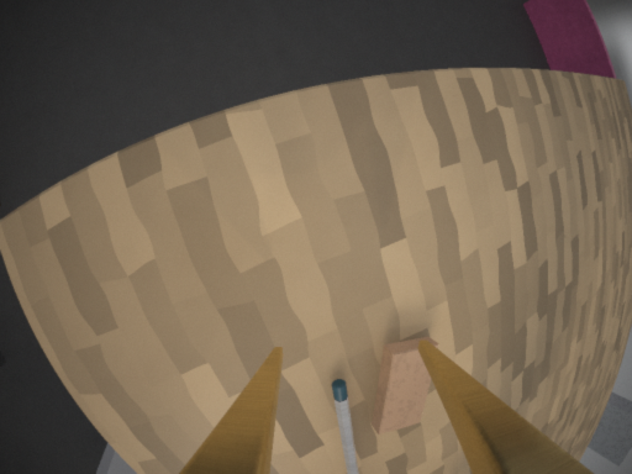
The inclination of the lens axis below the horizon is 73 deg.
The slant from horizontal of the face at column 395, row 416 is 0 deg.
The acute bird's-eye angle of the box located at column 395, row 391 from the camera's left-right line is 88 deg.
